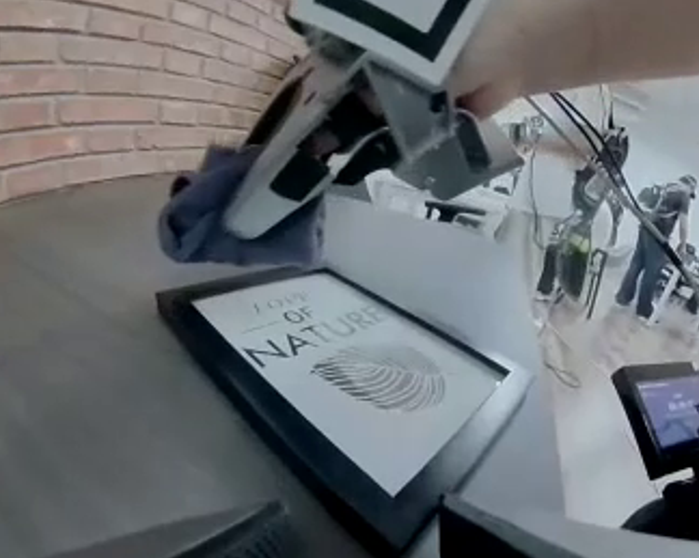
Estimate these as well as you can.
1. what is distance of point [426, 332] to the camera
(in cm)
Approximately 22.5 centimeters.
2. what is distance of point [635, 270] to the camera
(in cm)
Approximately 248.9 centimeters.
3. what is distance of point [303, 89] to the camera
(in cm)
Approximately 16.1 centimeters.
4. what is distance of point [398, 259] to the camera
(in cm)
Approximately 38.5 centimeters.
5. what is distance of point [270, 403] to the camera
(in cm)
Approximately 13.7 centimeters.
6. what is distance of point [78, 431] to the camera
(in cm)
Approximately 10.6 centimeters.
